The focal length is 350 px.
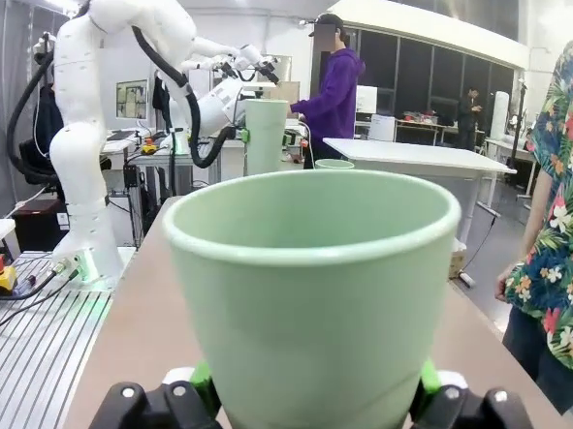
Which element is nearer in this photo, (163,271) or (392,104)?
(163,271)

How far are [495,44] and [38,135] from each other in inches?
277.71

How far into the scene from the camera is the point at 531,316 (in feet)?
1.85

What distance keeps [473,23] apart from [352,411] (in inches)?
271.29

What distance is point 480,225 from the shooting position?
3.39 m

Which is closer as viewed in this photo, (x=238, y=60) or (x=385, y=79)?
(x=238, y=60)

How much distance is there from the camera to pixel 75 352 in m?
0.56

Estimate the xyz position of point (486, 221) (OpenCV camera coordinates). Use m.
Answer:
(2.285, 0.055, 3.521)

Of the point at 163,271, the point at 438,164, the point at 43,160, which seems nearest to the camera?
the point at 163,271

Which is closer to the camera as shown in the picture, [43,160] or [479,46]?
[43,160]

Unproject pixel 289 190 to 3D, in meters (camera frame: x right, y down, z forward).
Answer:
(0.001, -0.009, 0.127)

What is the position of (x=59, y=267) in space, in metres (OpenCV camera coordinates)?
(-0.567, 0.125, 0.730)

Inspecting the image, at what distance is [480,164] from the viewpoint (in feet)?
6.25

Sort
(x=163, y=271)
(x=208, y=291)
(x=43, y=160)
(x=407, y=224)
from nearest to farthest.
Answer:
1. (x=208, y=291)
2. (x=407, y=224)
3. (x=163, y=271)
4. (x=43, y=160)

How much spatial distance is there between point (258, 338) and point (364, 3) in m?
6.21

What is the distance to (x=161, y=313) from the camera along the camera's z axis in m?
0.50

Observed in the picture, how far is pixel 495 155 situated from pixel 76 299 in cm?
459.6

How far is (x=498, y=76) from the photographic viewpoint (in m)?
5.37

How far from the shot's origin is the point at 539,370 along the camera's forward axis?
0.57 metres

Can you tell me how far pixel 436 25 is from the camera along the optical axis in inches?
200.15

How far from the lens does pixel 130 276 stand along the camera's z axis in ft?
1.95

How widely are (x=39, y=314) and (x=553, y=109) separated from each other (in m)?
1.27

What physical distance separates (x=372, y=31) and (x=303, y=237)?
607.5 cm
